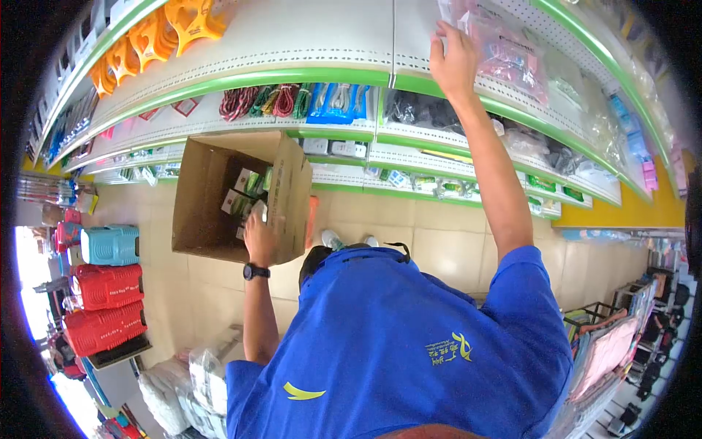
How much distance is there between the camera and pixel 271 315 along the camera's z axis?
17.29 inches

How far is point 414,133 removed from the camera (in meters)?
0.687

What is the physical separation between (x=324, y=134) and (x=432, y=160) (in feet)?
1.960

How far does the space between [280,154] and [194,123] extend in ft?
1.597

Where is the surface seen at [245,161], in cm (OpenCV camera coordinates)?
(-53.8, -29.7, 93.1)

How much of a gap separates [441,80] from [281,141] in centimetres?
49.3

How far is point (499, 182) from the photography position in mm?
309

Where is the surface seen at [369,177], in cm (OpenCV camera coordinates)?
(6.3, -31.1, 146.2)

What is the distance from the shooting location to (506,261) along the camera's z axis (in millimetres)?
274

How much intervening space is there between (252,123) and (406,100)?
52.1cm

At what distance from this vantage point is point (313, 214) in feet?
5.305

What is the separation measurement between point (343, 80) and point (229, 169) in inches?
28.51

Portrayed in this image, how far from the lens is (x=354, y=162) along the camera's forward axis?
1.026 meters

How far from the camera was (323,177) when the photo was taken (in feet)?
4.789

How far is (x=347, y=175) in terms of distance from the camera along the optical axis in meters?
1.459

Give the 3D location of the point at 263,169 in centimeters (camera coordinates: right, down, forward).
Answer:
(-45.5, -25.9, 96.5)

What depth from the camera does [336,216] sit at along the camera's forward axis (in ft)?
5.532
